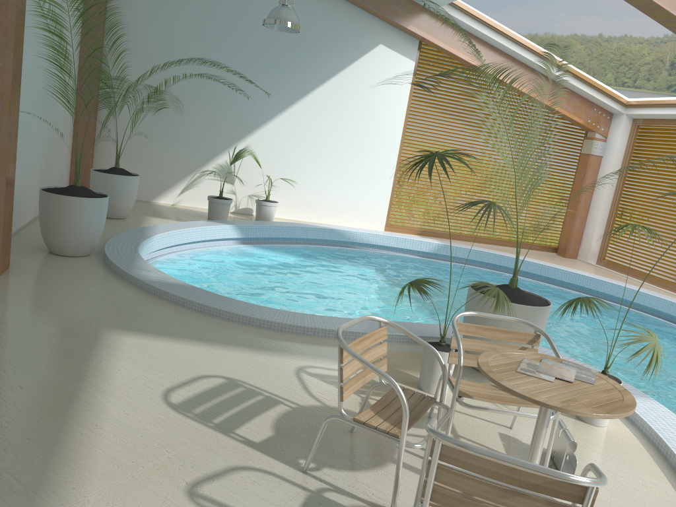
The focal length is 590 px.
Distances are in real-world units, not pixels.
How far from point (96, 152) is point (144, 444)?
8.13m

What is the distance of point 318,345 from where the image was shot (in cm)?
469

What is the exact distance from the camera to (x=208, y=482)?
269 cm

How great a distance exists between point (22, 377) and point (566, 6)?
17447 millimetres

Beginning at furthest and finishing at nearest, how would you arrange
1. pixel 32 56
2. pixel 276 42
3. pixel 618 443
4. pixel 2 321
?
pixel 276 42 > pixel 32 56 > pixel 2 321 > pixel 618 443

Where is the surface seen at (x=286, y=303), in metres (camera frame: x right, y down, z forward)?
(-0.58, 0.56, 6.59)

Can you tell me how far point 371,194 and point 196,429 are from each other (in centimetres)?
857

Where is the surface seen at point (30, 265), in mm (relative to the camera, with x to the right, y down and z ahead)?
(-2885, 114, 5485)

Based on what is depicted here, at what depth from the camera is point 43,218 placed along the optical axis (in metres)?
5.85

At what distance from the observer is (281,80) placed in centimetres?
1041

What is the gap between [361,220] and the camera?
448 inches

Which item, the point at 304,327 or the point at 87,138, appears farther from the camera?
the point at 87,138

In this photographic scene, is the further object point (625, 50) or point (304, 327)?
point (625, 50)

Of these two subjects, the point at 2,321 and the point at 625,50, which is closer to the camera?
the point at 2,321

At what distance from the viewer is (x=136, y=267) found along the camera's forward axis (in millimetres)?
5760

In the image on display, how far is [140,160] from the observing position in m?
10.1

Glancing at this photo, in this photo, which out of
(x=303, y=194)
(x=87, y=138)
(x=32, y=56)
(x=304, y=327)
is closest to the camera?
(x=304, y=327)

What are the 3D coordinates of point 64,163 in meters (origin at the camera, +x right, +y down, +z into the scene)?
(-4.22, -1.39, 9.02)

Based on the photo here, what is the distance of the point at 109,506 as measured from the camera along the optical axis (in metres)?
2.42

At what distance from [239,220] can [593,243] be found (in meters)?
7.35

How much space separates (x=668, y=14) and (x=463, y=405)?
5273 mm

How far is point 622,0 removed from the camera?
52.5 ft

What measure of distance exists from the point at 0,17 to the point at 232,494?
4.17 metres
